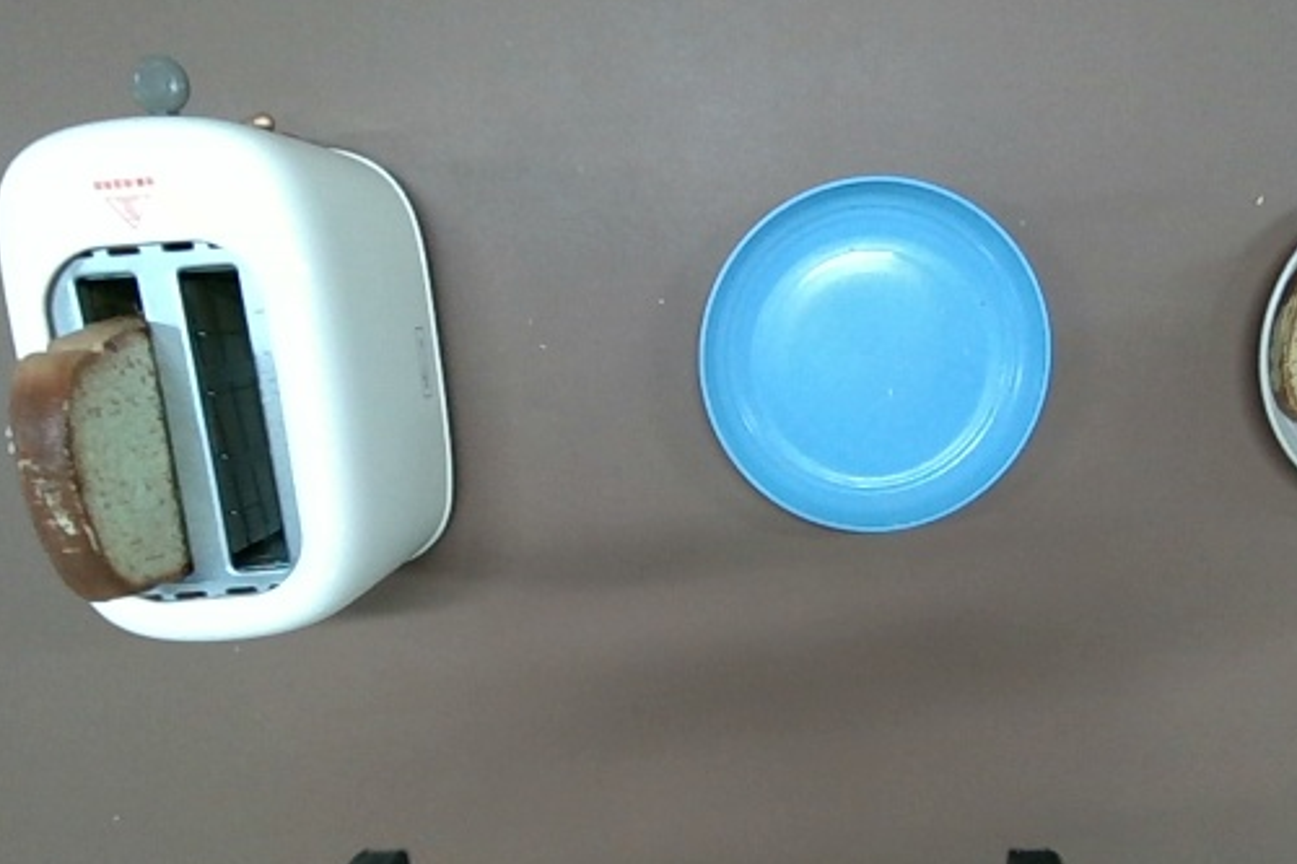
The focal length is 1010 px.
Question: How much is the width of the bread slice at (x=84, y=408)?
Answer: About 6.2 centimeters.

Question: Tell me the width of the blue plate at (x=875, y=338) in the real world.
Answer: About 19.8 centimeters.

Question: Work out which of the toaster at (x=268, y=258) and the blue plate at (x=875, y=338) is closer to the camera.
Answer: The toaster.

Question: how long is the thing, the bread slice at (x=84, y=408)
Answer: About 10.0 centimeters.

